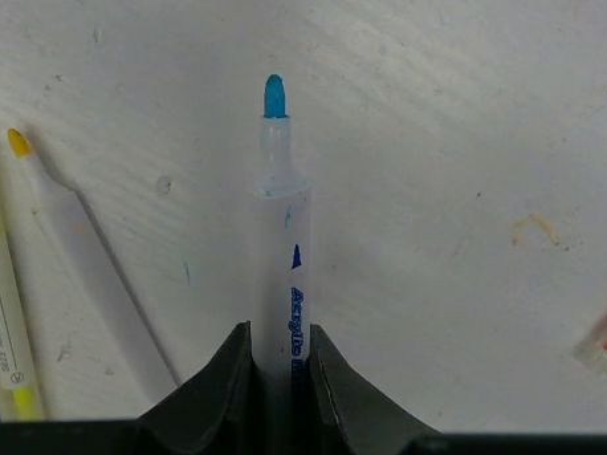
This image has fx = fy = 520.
Q1. whether the surface at <143, 271> is farther from the viewer than the surface at <581, 354>
A1. No.

Q2. Compare the depth of the surface at <306, 263> and the surface at <158, 196>. Which is farther?
A2. surface at <158, 196>

Q3. How far back from the lens is the surface at <583, 130> (inches)?
A3. 5.8

Q4. What's the spatial distance between the surface at <8, 377> and the surface at <306, 263> (inches)?
A4. 4.3

Q5. distance from camera to the surface at <463, 170> (inches)?
A5. 5.9

Q6. Along the viewing direction, how far away is the surface at <8, 377> (inches)?
A6. 6.0

Q7. In the actual world, the surface at <463, 170> is how far from the surface at <143, 271> (inches)?
A7. 3.8

Q8. Length of the straight line joining the surface at <583, 130> and the surface at <158, 196> (inches)?
A8. 4.7

